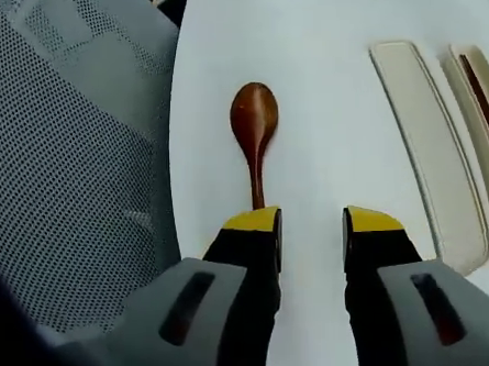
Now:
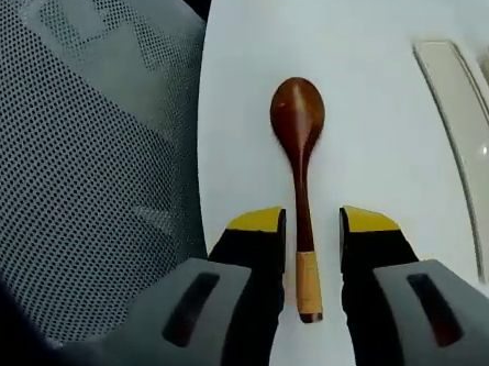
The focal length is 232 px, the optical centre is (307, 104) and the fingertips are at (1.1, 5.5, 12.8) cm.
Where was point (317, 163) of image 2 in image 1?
[271, 163]
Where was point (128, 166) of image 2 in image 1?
[112, 166]
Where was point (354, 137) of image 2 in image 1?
[307, 138]
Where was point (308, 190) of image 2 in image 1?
[263, 189]
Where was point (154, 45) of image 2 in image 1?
[132, 50]
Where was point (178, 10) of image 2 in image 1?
[153, 17]
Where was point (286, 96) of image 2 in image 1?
[245, 99]
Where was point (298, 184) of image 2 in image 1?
[254, 182]
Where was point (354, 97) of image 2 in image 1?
[308, 99]
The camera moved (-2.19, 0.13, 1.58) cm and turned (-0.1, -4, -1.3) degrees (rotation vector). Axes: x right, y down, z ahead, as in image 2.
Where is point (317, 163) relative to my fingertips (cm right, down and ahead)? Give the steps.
Same point in image 1: (271, 163)
Lens distortion: small
With the camera's turn undone = (271, 163) rotated by (0.1, 4, 1.3) degrees = (286, 161)
Parallax in x = 286 - 317 = -31 px
Pixels from centre = 286 - 307 = -21 px
Depth = (focal length * move right - pixels from centre * move ahead) / parallax = (232 * (-2.19) - (-21) * 1.58) / (-31) = (-508.08 - (-33.18)) / (-31) = -474.9 / (-31) = 15.3 cm
Right of the camera = (x - centre x) * depth / focal length = (317 - 307) * 15.3 / 232 = 0.7 cm
Down from the camera = (y - centre y) * depth / focal length = (163 - 104) * 15.3 / 232 = 3.9 cm
From the fingertips = (right, down, depth) - fingertips = (0.7, 3.9, 15.3) - (1.1, 5.5, 12.8) = (-0.4, -1.6, 2.5) cm
If I closed now, would that point be between the fingertips? no
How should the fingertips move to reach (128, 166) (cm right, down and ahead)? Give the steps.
Same point in image 1: (112, 166)
Lens distortion: too large to triangulate
Depth ~ 13.3 cm
Right of the camera ~ -13.6 cm
Down from the camera ~ 4.7 cm
From the fingertips = (right, down, depth) - fingertips = (-13.6, 4.7, 13.3) - (1.1, 5.5, 12.8) = (-14.7, -0.8, 0.5) cm
If I closed now, would that point be between the fingertips? no
